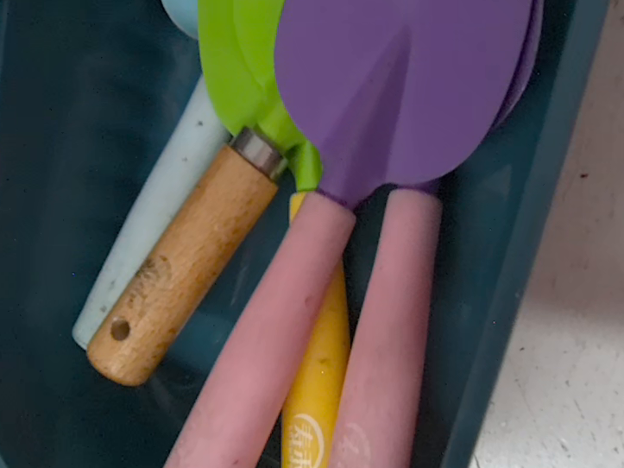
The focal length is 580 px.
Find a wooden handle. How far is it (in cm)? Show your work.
Location: (233, 196)
Endpoints: (106, 377), (253, 164)
Size in the image = √((253 − 106)² + (377 − 164)²) = 259 px
True size ≈ 8.2 cm
Depth = focal length × true size ÷ size in the image = 580 × 8.2 ÷ 259 = 18.4 cm
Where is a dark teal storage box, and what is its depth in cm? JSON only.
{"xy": [89, 63], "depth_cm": 19.5}
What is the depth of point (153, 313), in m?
0.19
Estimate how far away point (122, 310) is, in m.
0.19
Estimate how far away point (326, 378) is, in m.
0.18
